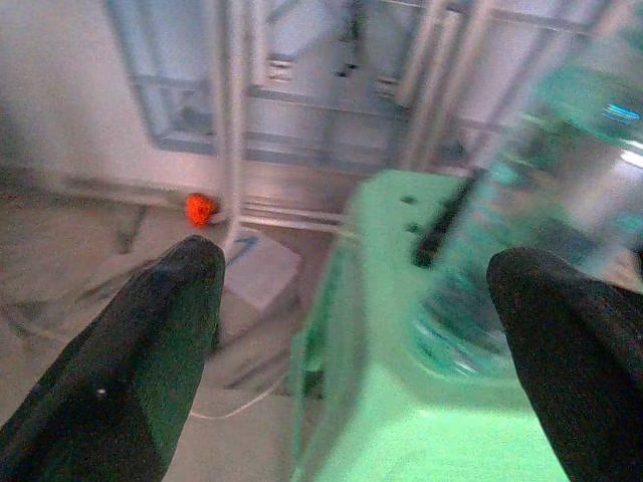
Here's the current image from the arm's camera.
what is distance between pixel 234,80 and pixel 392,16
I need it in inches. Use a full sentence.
In the real scene, pixel 234,80 and pixel 392,16 are separated by 11.3 in, point to point.

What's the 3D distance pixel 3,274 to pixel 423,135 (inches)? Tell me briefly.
distance from pixel 3,274 to pixel 423,135 is roughly 40.2 in

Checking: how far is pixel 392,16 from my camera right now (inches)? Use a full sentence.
Seen from the camera, pixel 392,16 lies at a depth of 26.7 in.

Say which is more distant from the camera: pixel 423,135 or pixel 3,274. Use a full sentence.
Given pixel 423,135 and pixel 3,274, the farther one from the lens is pixel 3,274.

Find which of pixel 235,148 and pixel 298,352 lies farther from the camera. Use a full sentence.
Of pixel 235,148 and pixel 298,352, the camera is farther from pixel 235,148.

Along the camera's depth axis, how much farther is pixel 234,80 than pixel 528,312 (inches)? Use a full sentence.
The distance from the camera to pixel 234,80 exceeds that to pixel 528,312 by 24.7 in.

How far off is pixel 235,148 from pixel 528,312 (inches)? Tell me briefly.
The estimated distance from pixel 235,148 to pixel 528,312 is 30.5 in.

